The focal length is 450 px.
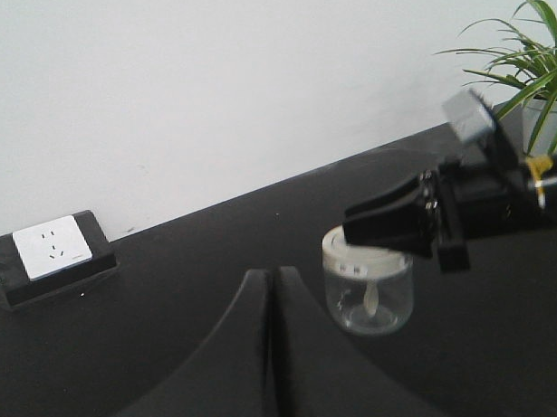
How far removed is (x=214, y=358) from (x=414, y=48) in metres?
1.189

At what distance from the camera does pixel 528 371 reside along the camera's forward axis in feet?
1.442

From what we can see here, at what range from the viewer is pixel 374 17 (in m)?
0.997

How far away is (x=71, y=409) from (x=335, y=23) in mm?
829

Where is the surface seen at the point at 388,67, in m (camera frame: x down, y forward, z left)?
(-0.346, 1.081, -0.268)

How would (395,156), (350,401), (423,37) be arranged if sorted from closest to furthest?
(350,401) < (395,156) < (423,37)

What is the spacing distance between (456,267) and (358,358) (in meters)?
0.264

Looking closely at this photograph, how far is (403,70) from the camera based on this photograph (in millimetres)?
1121

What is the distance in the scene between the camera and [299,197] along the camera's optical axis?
2.856ft

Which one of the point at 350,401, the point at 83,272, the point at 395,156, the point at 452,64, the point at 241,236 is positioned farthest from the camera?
the point at 452,64

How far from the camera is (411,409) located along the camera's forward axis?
0.061 metres

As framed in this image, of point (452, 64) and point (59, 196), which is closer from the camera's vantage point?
point (59, 196)

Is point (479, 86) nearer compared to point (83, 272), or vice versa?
point (83, 272)

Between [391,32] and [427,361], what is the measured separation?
2.725 feet

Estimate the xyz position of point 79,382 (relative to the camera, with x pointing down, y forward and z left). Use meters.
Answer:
(0.180, 0.470, 0.207)

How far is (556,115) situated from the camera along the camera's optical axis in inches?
33.85

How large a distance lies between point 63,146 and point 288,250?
1.238 feet

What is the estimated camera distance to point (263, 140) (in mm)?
906

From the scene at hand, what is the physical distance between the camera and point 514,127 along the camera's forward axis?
117.7cm

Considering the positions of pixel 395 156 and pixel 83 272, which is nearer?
pixel 83 272

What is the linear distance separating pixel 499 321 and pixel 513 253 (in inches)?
6.43

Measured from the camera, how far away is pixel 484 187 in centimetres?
34.5

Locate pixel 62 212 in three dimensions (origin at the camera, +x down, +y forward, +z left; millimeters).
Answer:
(6, 697, 340)
